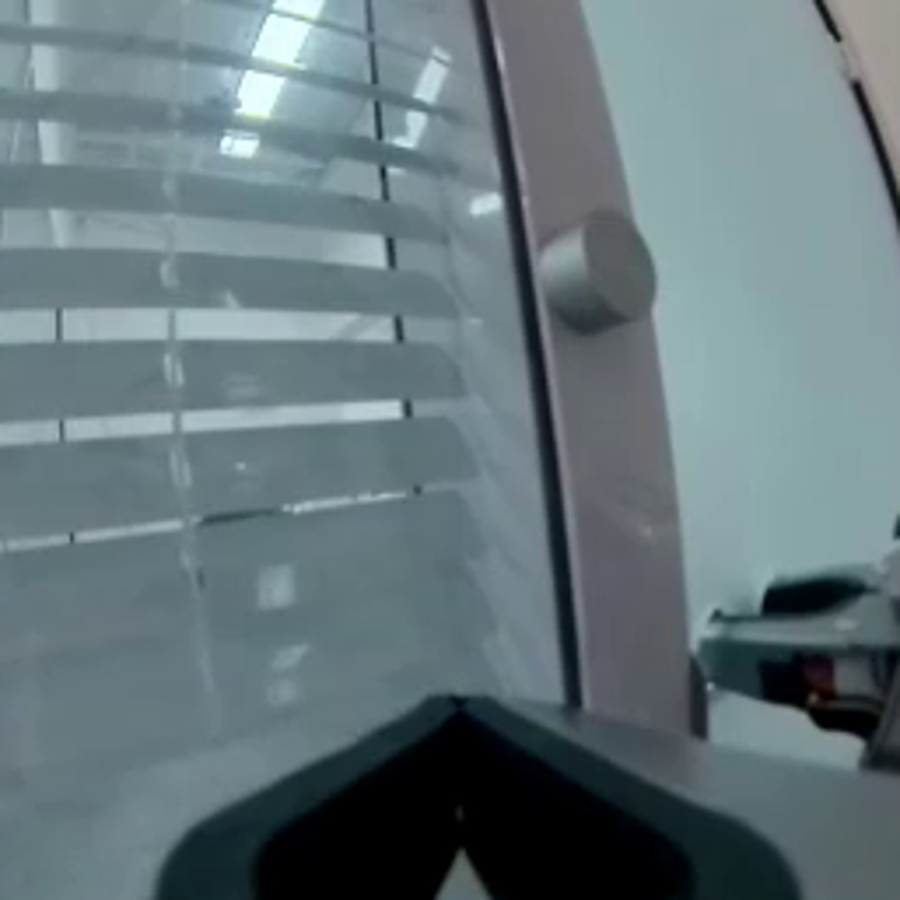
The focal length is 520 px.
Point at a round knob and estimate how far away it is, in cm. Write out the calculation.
Pixel: (597, 271)
Edge pixels: (578, 224), (612, 327)
Size in the image = sqrt((612 - 578)^2 + (327 - 224)^2) = 108 px
Actual size ≈ 2.5 cm
Distance = focal length * actual size / size in the image = 520 * 2.5 / 108 = 12.0 cm
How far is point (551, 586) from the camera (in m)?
0.120
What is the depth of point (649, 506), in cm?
13.7
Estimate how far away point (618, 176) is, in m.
0.146
